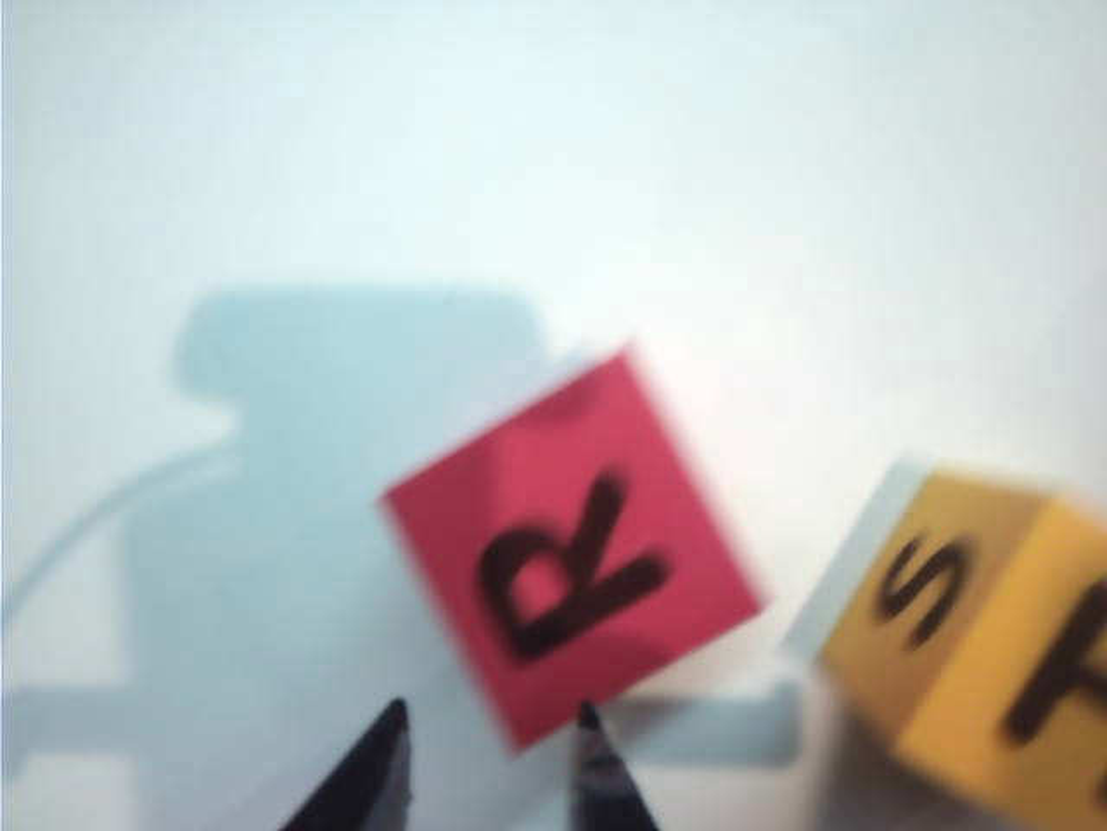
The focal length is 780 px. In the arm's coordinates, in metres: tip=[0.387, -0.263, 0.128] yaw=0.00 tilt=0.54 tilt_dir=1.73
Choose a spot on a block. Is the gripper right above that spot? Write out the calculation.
Block: pixel (966, 648)
Going straight down, the gripper lands at: (536, 644)
Error right in the image ~ 0.072 m
Error up in the image ~ 0.002 m
Image right, in the arm's axes = (cos(yaw), sin(yaw)) = (cos(0.00), sin(0.00)) = (1.000, 0.000)
Image up, in the arm's axes = (-sin(yaw), cos(yaw)) = (0.000, 1.000)
Move = error right * image right + error up * image up = 0.072 * (1.000, 0.000) + 0.002 * (0.000, 1.000) = (0.072, 0.002) m
New position = tip + move = (0.387, -0.263) + (0.072, 0.002) = (0.459, -0.261) m
Distance to move = sqrt(0.072**2 + 0.002**2) = 0.072 m
Lined up (within 0.02 m)? 0.072 >= 0.02, so no
